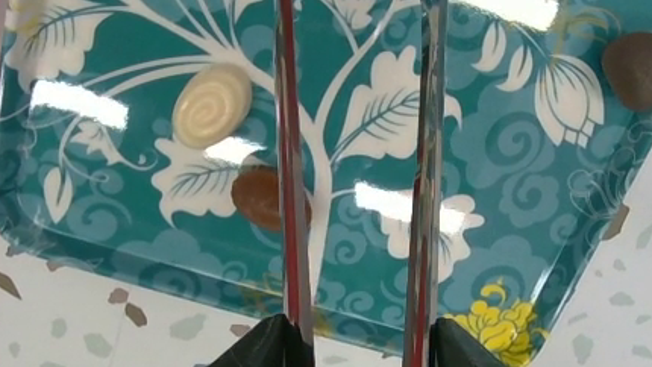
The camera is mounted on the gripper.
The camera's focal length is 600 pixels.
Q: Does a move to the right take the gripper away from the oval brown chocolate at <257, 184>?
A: Yes
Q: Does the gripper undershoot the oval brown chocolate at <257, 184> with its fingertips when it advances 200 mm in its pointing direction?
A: No
